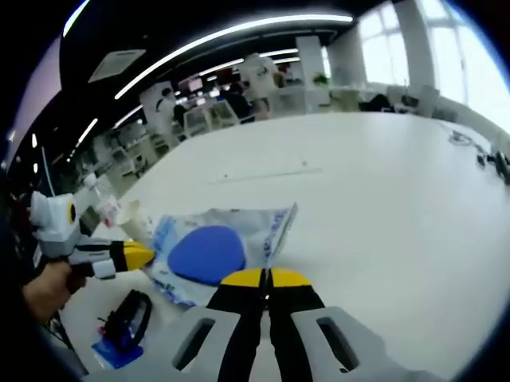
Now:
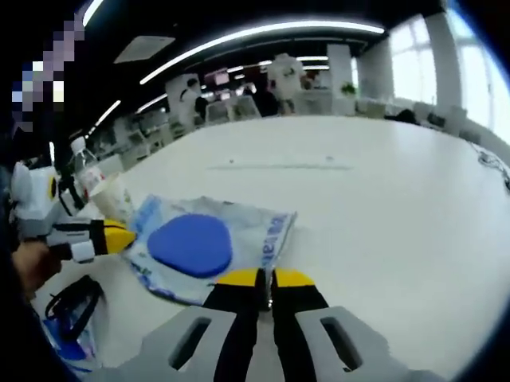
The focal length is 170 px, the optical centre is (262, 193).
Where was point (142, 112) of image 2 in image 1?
[119, 127]
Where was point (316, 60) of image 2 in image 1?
[286, 53]
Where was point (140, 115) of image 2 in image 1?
[117, 130]
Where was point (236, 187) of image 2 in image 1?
[235, 198]
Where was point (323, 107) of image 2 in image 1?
[297, 101]
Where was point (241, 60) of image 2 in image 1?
[212, 62]
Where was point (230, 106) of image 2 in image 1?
[206, 110]
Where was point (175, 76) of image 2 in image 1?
[148, 86]
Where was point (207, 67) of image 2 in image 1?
[179, 73]
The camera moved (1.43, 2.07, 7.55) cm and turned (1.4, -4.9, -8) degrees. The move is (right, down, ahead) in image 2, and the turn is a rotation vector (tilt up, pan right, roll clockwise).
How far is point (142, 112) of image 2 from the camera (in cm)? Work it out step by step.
In image 1: (119, 127)
Lens distortion: too large to triangulate
Depth by eye ≈ 382.0 cm
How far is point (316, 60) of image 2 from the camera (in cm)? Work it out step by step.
In image 1: (286, 53)
Lens distortion: too large to triangulate
Depth by eye ≈ 385.1 cm
